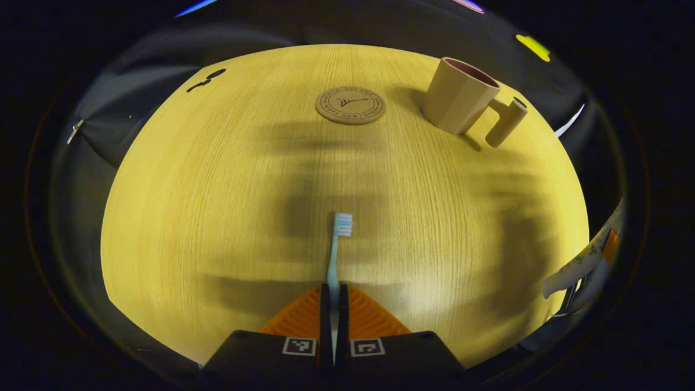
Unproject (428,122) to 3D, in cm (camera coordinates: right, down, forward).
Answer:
(10.8, -11.1, 22.0)

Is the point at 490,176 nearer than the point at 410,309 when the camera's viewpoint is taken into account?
No

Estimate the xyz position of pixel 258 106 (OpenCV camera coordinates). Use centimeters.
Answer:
(-12.7, -14.9, 22.8)

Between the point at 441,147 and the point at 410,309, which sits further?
the point at 441,147

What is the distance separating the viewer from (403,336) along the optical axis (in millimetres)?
60

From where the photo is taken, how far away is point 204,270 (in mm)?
133

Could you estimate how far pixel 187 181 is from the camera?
171 mm

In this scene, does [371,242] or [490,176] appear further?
[490,176]

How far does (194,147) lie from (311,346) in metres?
0.282

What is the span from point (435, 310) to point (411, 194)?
0.128m

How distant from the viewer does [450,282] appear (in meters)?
0.142

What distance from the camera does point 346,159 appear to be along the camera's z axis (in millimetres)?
191

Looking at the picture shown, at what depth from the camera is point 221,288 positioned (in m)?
0.128

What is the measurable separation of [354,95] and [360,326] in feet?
0.921

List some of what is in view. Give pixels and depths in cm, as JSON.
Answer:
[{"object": "round coaster", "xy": [349, 105], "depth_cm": 22.5}]

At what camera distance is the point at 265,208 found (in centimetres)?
16.5

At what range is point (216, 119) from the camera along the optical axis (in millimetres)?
216

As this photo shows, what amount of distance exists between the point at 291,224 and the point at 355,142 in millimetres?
118
